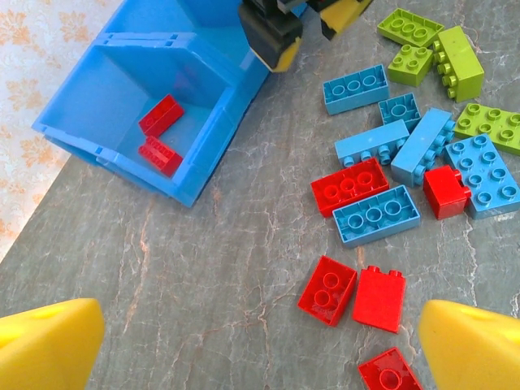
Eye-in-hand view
**Question:** right or left: the light blue brick located at 496,191 position relative to gripper in the photo?
**Answer:** Right

**Question:** Imagine someone sliding the red lego located at 327,292 over to the blue bin located at 183,49. Right or left, in the image?
**Answer:** Left

**Question:** in the picture, is the blue bin located at 183,49 down or up relative to the red lego located at 327,292?
**Answer:** Up

